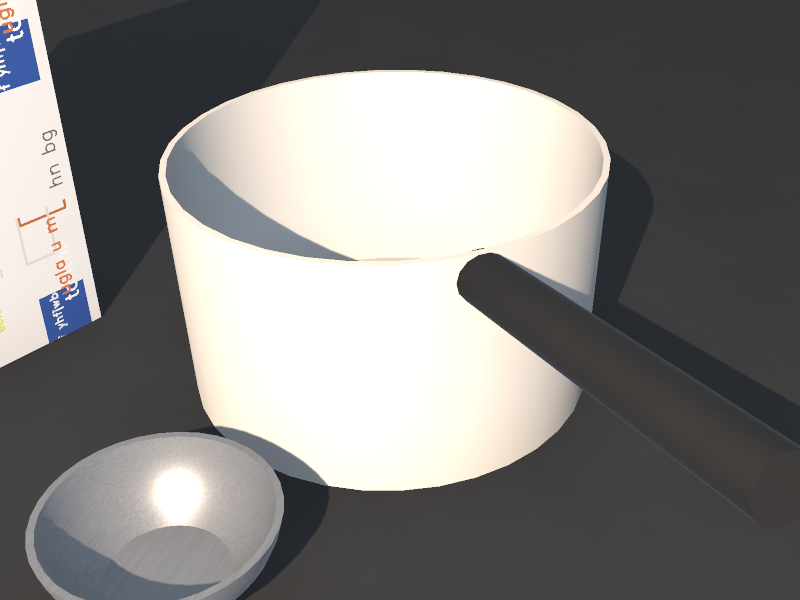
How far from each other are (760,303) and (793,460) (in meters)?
0.334

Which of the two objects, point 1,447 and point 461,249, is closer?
point 1,447

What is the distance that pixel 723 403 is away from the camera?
28.7cm

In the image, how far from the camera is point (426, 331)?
418 millimetres

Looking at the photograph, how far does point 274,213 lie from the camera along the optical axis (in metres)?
0.582

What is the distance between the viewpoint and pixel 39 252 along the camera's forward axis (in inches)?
21.18

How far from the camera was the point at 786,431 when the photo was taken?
0.492m

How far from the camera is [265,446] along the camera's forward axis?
472mm

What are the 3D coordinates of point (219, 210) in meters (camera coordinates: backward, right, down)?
(-0.547, -0.092, -0.045)

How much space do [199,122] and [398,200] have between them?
0.434 feet

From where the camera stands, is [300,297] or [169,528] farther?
[169,528]

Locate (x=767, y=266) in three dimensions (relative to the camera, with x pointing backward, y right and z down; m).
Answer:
(-0.613, 0.209, -0.019)

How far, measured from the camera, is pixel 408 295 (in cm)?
40.8

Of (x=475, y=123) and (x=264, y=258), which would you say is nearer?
(x=264, y=258)

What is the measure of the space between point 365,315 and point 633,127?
42.8 centimetres

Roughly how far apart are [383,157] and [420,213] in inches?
1.54

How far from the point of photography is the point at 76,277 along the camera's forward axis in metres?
0.561
